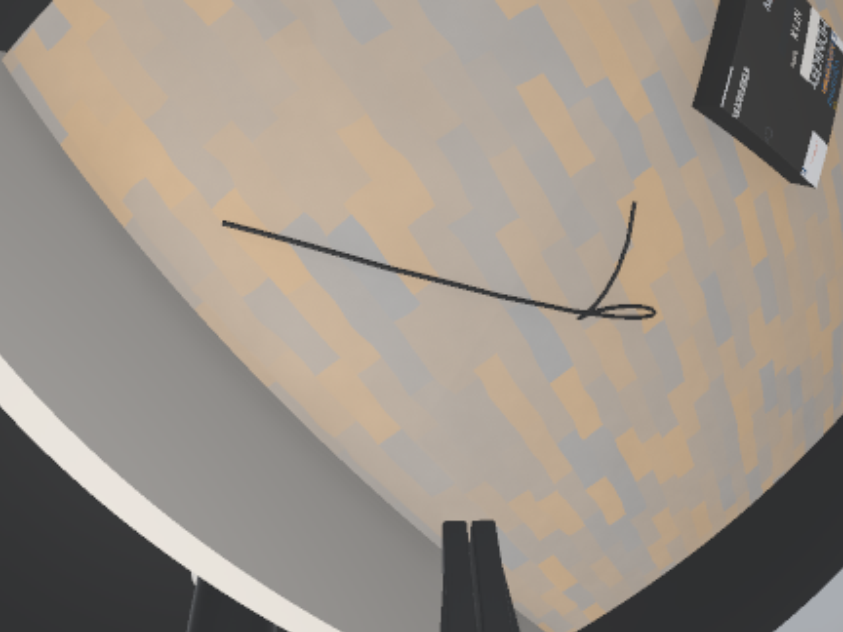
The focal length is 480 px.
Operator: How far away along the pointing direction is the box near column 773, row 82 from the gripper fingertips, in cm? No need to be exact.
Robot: 25
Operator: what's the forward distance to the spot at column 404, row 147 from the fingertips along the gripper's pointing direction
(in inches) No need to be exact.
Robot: 9
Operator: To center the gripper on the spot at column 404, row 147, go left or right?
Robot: left
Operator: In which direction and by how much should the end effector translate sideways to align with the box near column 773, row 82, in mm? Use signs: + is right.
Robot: 267
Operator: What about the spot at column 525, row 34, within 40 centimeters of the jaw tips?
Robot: yep
